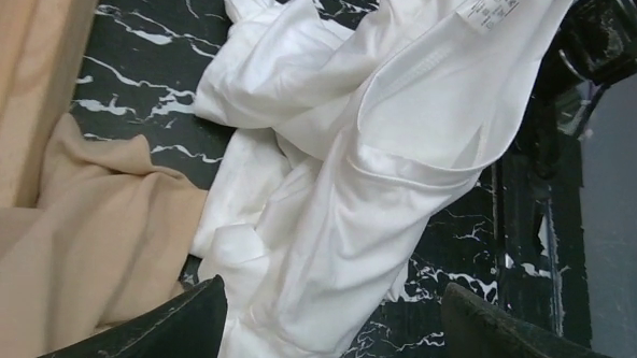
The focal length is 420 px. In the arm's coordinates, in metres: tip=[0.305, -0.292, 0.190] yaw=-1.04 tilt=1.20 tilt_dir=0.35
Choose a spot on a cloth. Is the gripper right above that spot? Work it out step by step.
Cloth: pixel (91, 258)
Spot straight below the gripper: (253, 320)
Error right in the image ≈ -0.087 m
Error up in the image ≈ 0.026 m
Image right, in the arm's axes = (cos(yaw), sin(yaw)) = (cos(-1.04), sin(-1.04)) = (0.506, -0.862)
Image up, in the arm's axes = (-sin(yaw), cos(yaw)) = (0.862, 0.506)
Move = error right * image right + error up * image up = -0.087 * (0.506, -0.862) + 0.026 * (0.862, 0.506) = (-0.022, 0.088) m
New position = tip + move = (0.305, -0.292) + (-0.022, 0.088) = (0.283, -0.204) m
Length of the move = sqrt((-0.022)^2 + 0.088^2) = 0.091 m
Lined up (within 0.02 m)? 0.091 >= 0.02, so no
